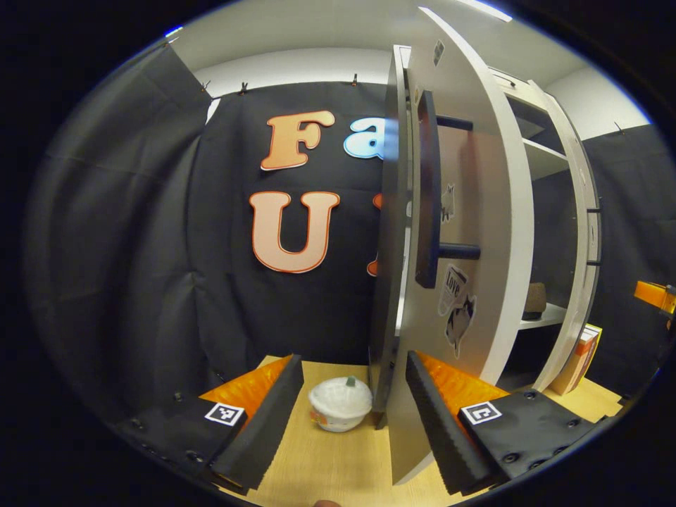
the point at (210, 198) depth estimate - 74.0 centimetres
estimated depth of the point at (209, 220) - 74.5 centimetres
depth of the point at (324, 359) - 82.4 centimetres
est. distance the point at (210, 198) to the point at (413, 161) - 74.0 centimetres
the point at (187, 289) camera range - 68.1 centimetres
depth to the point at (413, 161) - 33.7 centimetres
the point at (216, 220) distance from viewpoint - 76.1 centimetres
